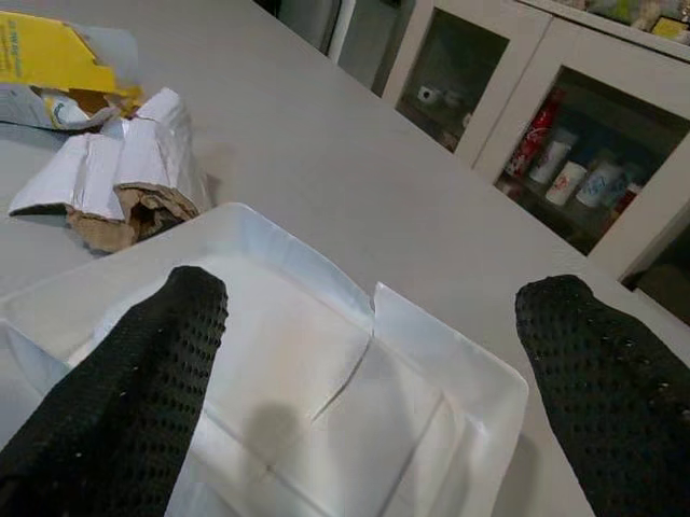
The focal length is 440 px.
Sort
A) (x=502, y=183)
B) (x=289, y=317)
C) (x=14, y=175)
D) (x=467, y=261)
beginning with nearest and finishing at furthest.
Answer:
(x=289, y=317), (x=14, y=175), (x=467, y=261), (x=502, y=183)

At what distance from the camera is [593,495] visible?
7.2 cm

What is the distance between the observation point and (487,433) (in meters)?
0.174

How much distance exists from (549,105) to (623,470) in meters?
0.936

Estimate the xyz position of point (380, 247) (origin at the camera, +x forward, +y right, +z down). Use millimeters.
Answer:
(281, 22, -4)

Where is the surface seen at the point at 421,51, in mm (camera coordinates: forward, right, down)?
(1095, 192, -511)

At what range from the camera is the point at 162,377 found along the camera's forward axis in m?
0.067

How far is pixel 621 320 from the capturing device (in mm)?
75

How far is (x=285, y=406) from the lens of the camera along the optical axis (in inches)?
5.27

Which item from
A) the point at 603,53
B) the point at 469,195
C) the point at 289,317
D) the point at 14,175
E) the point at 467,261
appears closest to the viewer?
the point at 289,317

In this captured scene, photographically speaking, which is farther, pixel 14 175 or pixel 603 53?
pixel 603 53

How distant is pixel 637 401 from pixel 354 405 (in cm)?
9.3

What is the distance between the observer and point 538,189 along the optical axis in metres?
0.932

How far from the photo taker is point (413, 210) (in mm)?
344

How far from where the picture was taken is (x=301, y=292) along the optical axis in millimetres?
178

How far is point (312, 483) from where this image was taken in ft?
0.389

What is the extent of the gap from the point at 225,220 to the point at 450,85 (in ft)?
3.635

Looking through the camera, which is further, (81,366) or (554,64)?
(554,64)

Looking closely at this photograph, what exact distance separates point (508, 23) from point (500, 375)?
3.028ft

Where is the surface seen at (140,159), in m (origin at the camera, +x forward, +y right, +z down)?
(0.210, -0.099, -0.045)

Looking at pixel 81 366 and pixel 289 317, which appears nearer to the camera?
pixel 81 366

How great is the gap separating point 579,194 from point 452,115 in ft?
1.351

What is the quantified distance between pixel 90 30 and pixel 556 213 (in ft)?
2.875
